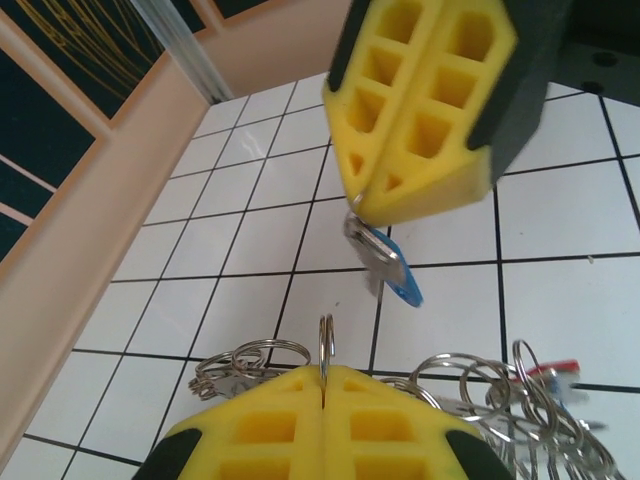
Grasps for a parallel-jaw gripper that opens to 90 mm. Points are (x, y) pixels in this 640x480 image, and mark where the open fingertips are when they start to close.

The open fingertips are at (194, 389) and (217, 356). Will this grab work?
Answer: No

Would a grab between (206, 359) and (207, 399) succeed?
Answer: Yes

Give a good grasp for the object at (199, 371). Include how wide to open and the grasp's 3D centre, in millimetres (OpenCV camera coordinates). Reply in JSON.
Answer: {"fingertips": [[197, 363], [215, 383]], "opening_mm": 37, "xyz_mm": [-109, 127, 383]}

